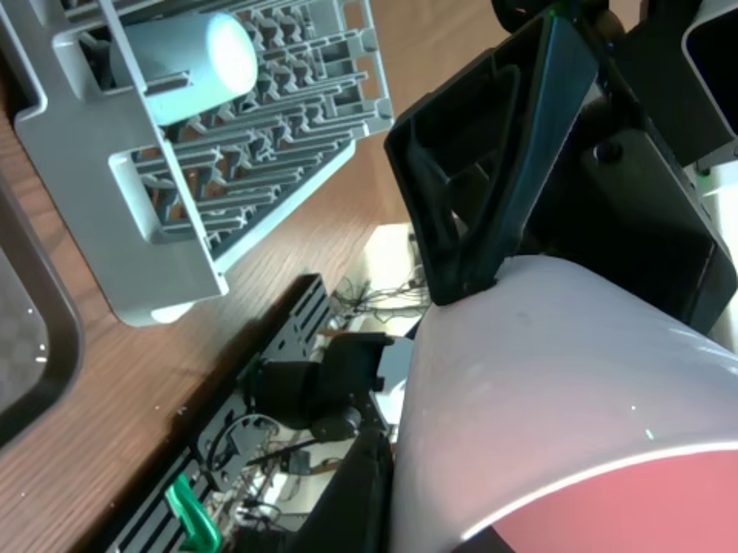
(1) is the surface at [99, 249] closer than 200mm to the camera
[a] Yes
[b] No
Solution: b
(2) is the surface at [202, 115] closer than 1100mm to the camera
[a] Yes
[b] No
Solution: a
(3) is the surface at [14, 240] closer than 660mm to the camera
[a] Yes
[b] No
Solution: a
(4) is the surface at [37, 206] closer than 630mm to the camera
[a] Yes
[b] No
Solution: a
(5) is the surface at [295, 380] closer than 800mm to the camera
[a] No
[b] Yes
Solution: b
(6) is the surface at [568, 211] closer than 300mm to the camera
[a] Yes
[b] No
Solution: a
